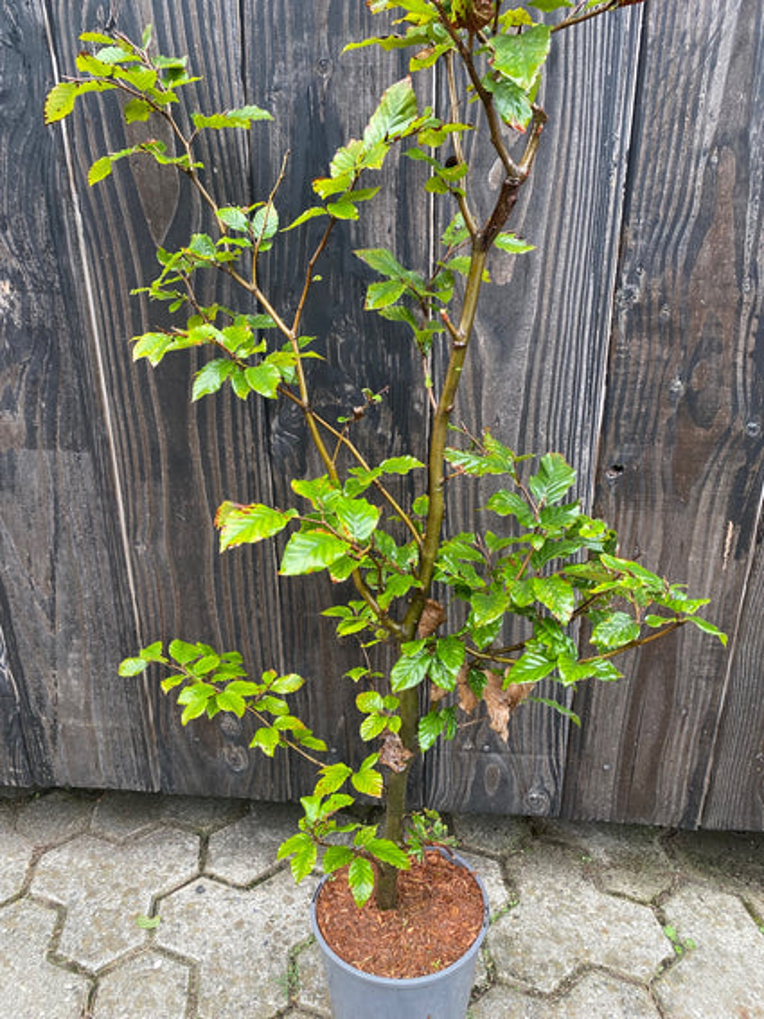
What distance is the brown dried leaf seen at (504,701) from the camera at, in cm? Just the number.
97
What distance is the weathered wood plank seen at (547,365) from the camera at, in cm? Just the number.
122
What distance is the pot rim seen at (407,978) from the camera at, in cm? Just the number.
111
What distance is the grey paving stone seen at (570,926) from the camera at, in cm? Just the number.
139
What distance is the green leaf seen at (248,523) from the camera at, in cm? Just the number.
84
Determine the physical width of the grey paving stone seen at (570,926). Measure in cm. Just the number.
18
